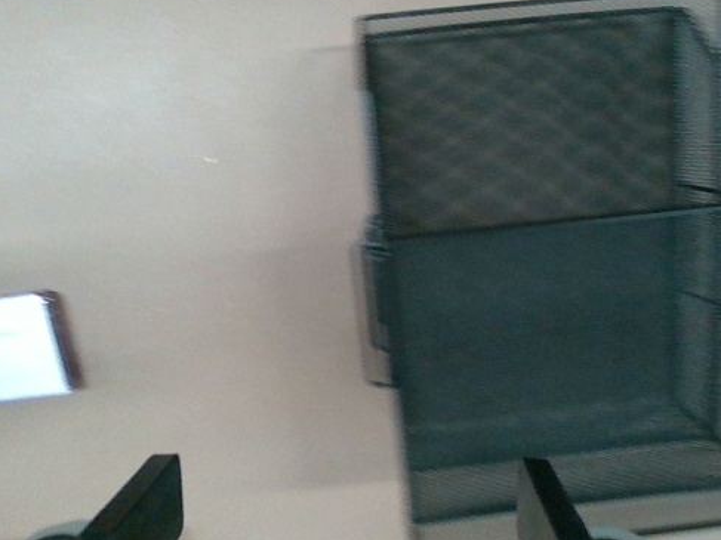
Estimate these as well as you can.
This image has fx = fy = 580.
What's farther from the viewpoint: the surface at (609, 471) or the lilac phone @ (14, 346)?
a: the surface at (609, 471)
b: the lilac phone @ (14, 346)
b
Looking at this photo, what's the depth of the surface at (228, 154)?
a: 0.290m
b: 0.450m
b
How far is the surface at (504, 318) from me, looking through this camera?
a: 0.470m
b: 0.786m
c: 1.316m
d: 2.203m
a
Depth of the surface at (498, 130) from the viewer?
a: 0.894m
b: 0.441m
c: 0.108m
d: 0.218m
b
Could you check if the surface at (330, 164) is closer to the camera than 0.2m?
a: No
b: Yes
a
